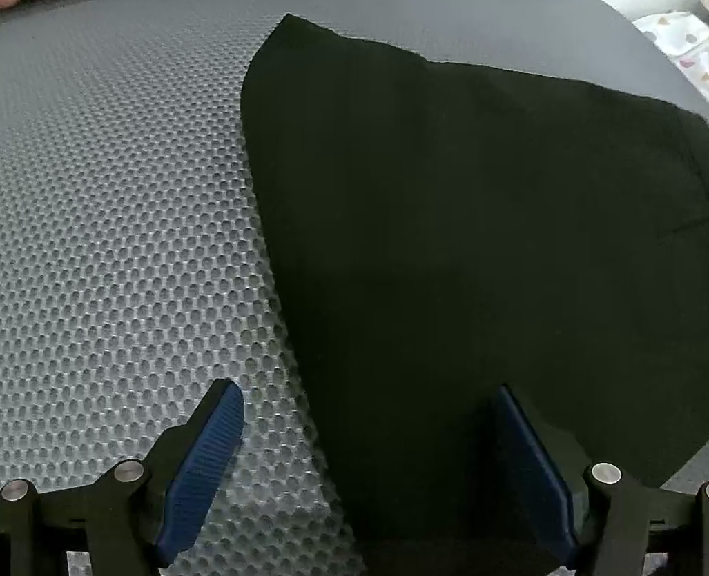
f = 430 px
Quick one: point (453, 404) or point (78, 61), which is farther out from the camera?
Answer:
My answer is point (78, 61).
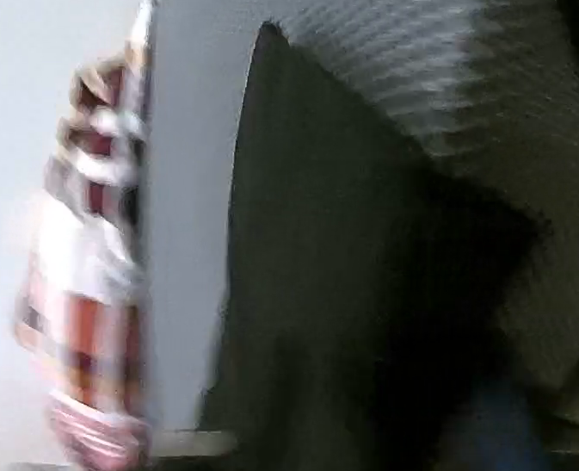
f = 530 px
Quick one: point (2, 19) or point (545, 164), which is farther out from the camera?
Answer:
My answer is point (2, 19).
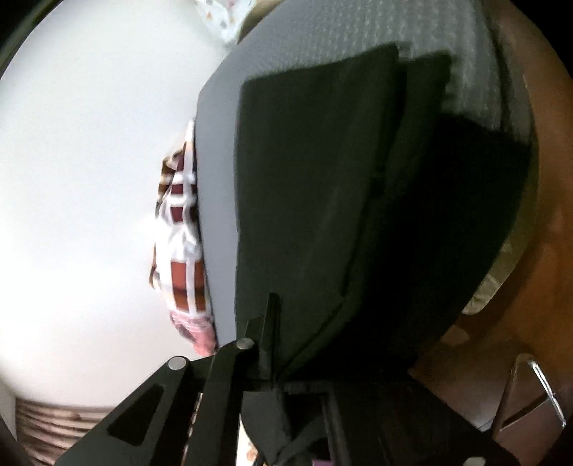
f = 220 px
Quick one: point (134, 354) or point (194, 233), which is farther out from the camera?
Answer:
My answer is point (134, 354).
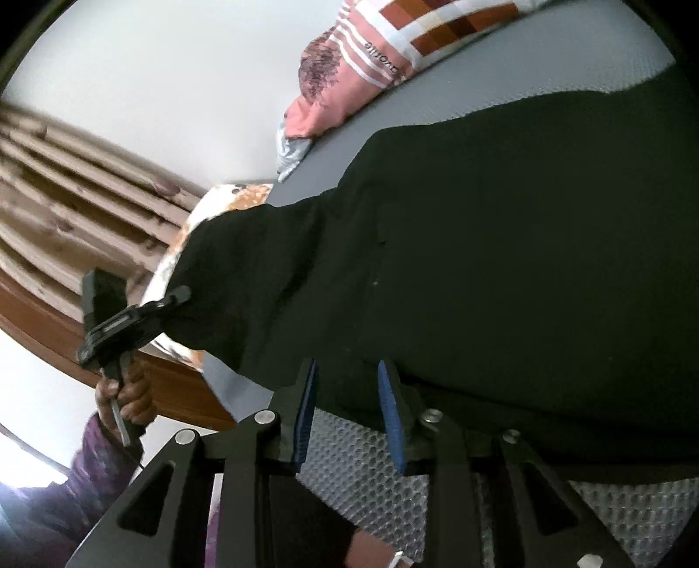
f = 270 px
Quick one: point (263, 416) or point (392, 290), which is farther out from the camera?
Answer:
My answer is point (392, 290).
